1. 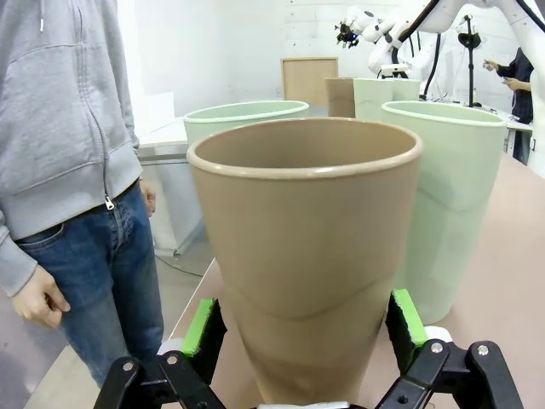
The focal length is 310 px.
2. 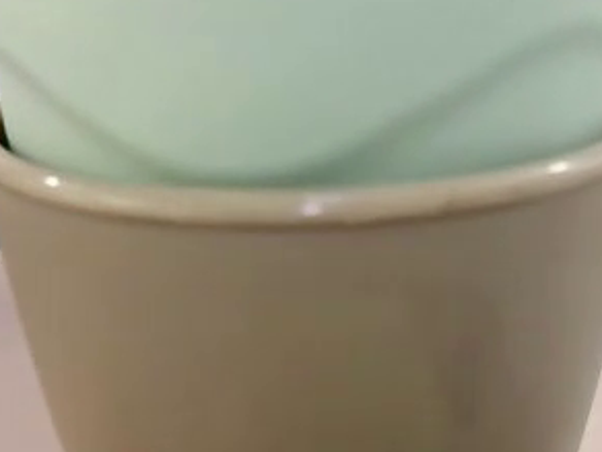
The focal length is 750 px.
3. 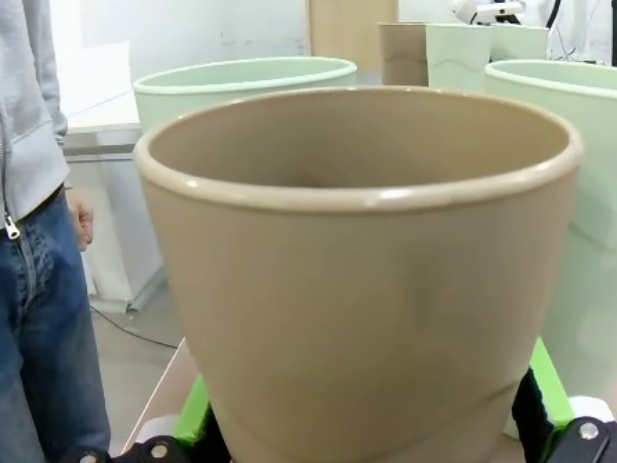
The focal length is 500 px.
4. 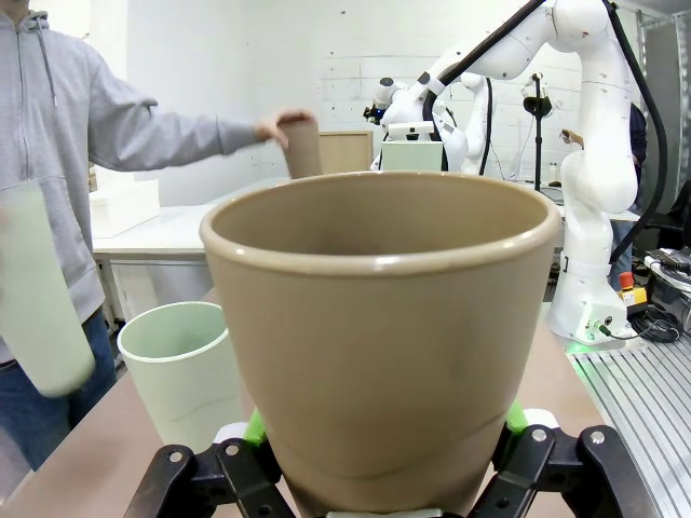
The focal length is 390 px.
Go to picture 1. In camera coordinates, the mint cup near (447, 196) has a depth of 16 centimeters.
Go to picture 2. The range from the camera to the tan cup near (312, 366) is 6 centimeters.
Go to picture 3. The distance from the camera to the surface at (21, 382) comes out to 53 centimeters.
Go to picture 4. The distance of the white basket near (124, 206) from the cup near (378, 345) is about 148 centimeters.
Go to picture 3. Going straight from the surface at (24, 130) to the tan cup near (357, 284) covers 51 centimeters.
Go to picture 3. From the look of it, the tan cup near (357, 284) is 6 centimeters from the camera.
